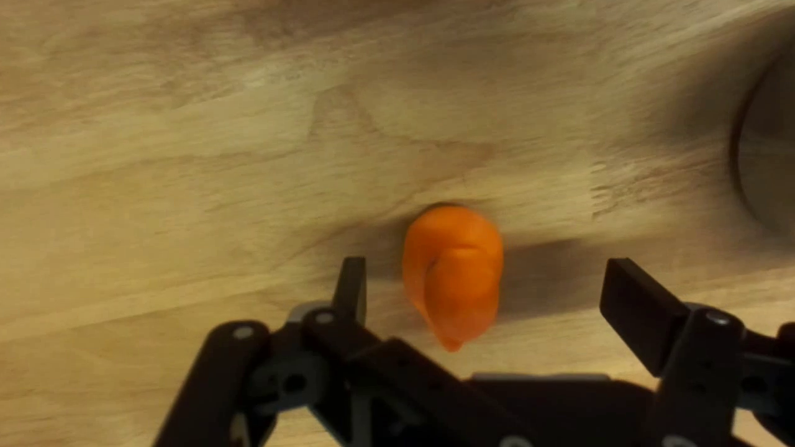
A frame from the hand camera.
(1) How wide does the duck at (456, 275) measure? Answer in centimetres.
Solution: 3.3 cm, roughly.
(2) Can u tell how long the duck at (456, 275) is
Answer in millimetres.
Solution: I make the duck at (456, 275) about 49 mm.
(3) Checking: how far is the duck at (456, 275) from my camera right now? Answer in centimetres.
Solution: Somewhere near 14.1 cm.
